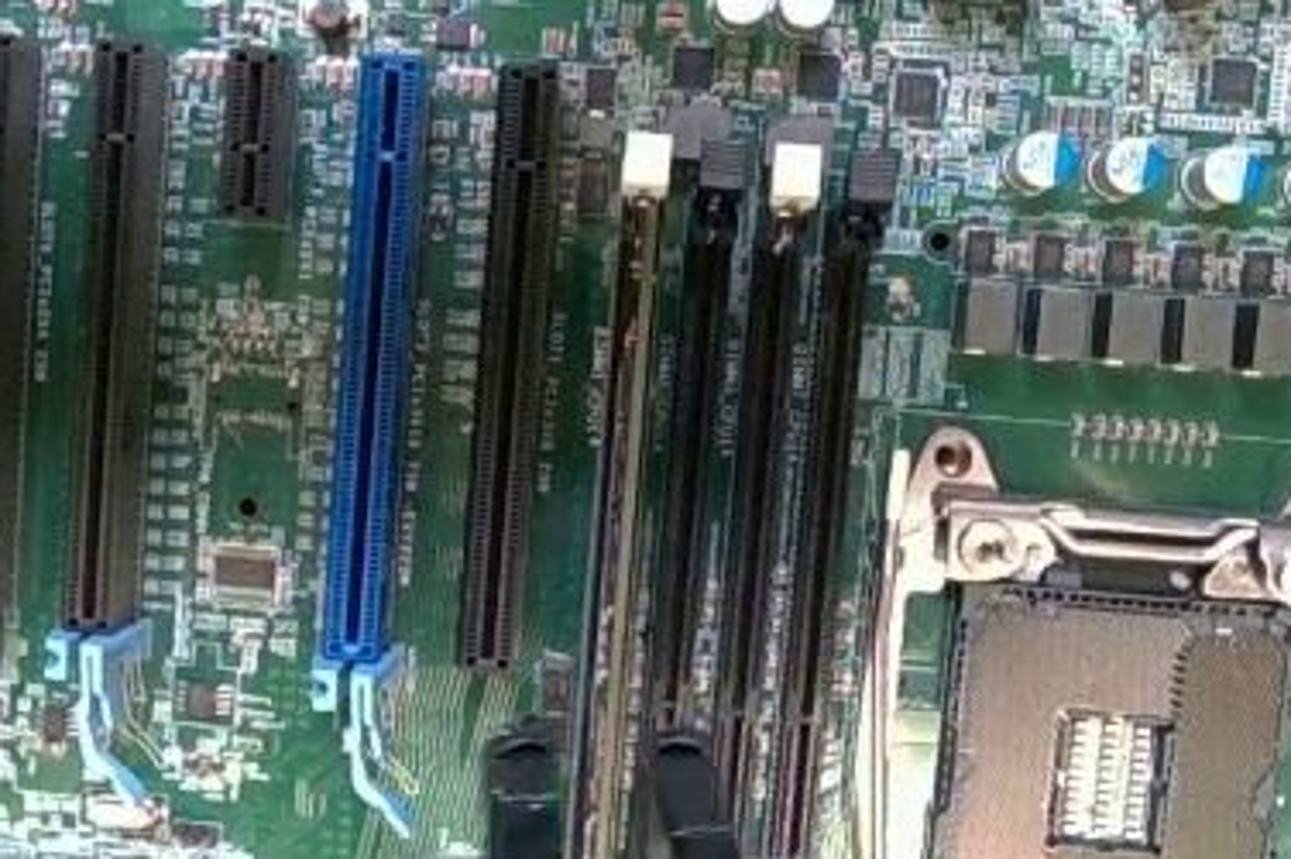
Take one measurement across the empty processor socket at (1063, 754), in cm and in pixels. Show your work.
Actual size ≈ 4.8 cm
Edges: (947, 736), (1262, 787)
Apparent size = √((1262 − 947)² + (787 − 736)²) = 319 px
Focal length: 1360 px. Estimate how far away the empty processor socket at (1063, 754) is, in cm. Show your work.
Distance = focal length × actual size ÷ apparent size = 1360 × 4.8 ÷ 319 = 20.5 cm
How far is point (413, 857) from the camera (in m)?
0.213
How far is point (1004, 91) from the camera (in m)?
0.202
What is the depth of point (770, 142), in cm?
20.0
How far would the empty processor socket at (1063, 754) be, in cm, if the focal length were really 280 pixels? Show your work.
Distance = focal length × actual size ÷ apparent size = 280 × 4.8 ÷ 319 = 4.2 cm
